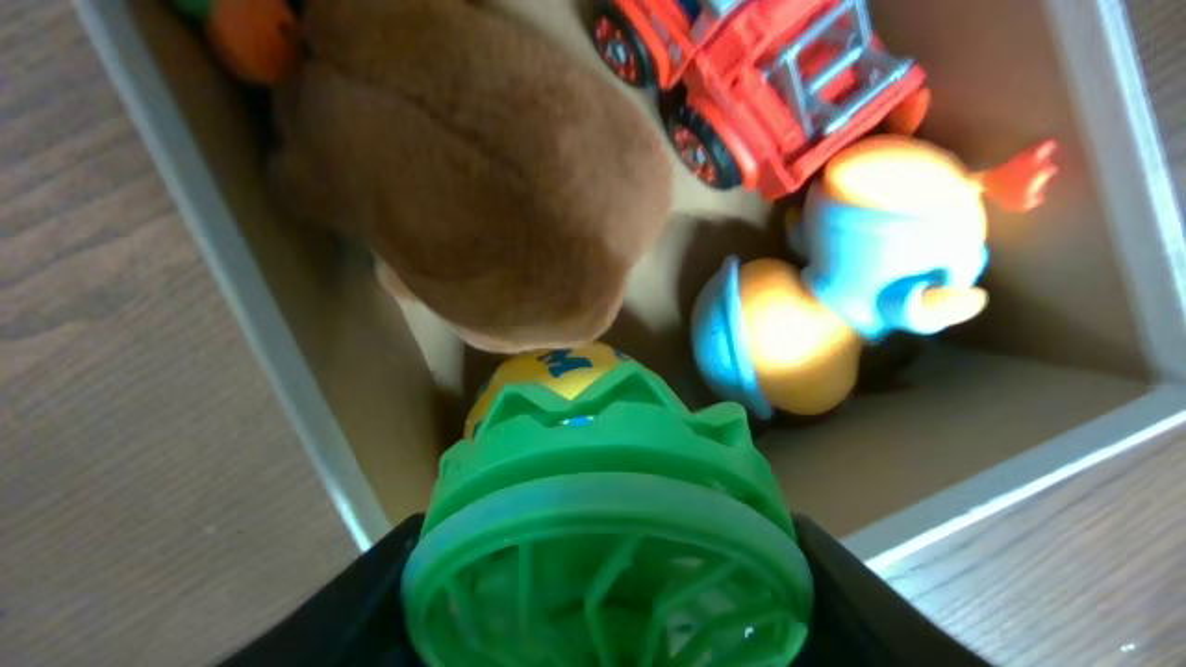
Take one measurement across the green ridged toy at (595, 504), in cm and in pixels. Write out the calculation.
True size ≈ 4.5 cm
Endpoints: (430, 504), (784, 504)
Size in pixels = 784 - 430 = 354 px
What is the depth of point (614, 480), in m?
0.065
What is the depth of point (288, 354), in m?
0.125
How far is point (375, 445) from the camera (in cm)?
14.3
